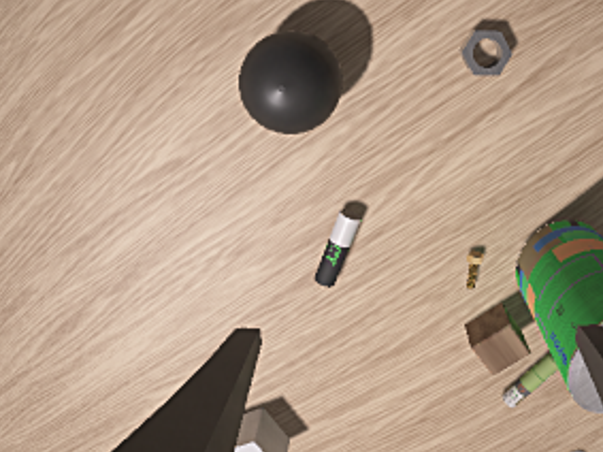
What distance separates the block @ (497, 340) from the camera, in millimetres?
Maybe 320 mm.
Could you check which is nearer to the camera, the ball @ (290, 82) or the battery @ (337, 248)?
The closer one is the ball.
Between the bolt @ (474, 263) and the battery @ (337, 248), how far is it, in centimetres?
It's about 8.8 cm.
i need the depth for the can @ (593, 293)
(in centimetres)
Its depth is about 23.3 cm.
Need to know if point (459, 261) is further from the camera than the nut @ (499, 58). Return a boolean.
true
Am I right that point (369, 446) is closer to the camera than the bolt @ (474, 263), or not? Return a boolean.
false
